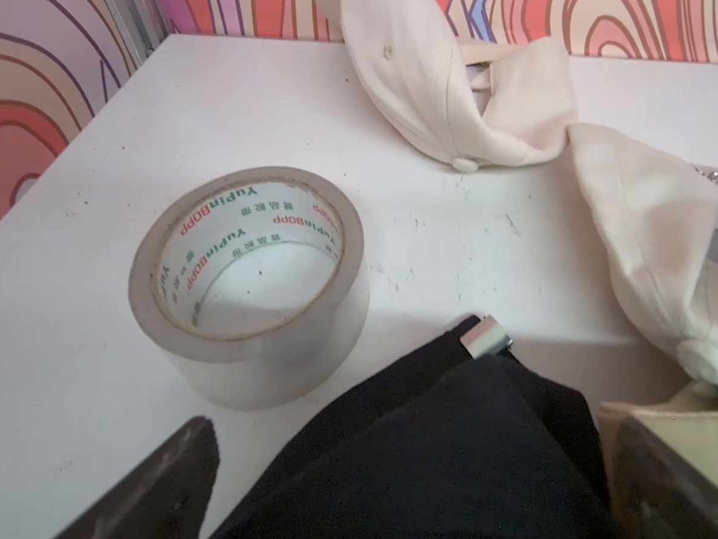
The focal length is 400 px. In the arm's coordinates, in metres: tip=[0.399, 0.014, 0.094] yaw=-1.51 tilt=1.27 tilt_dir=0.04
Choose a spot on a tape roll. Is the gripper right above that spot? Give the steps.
Tape roll: pixel (248, 282)
Going straight down, the gripper lands at: (397, 520)
Offset right in the picture: about -0.081 m
Offset up in the picture: about 0.096 m
Picture right, in the arm's axes = (cos(yaw), sin(yaw)) = (cos(-1.51), sin(-1.51)) = (0.061, -0.998)
Picture up, in the arm's axes = (-sin(yaw), cos(yaw)) = (0.998, 0.061)
Move = offset right * picture right + offset up * picture up = -0.081 * (0.061, -0.998) + 0.096 * (0.998, 0.061) = (0.091, 0.087) m
Target = tip + move = (0.399, 0.014) + (0.091, 0.087) = (0.490, 0.101) m
Length of the move = sqrt(0.091^2 + 0.087^2) = 0.126 m
Lined up (within 0.02 m)? 0.126 >= 0.02, so no
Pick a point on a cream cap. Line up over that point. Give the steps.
Cream cap: pixel (410, 44)
Going straight down, the gripper lands at: (397, 520)
Offset right in the picture: about 0.000 m
Offset up in the picture: about 0.168 m
Picture right, in the arm's axes = (cos(yaw), sin(yaw)) = (cos(-1.51), sin(-1.51)) = (0.061, -0.998)
Picture up, in the arm's axes = (-sin(yaw), cos(yaw)) = (0.998, 0.061)
Move = offset right * picture right + offset up * picture up = 0.000 * (0.061, -0.998) + 0.168 * (0.998, 0.061) = (0.168, 0.010) m
Target = tip + move = (0.399, 0.014) + (0.168, 0.010) = (0.567, 0.024) m
Length of the move = sqrt(0.168^2 + 0.010^2) = 0.168 m
Already lined up (within 0.02 m)? 0.168 >= 0.02, so no
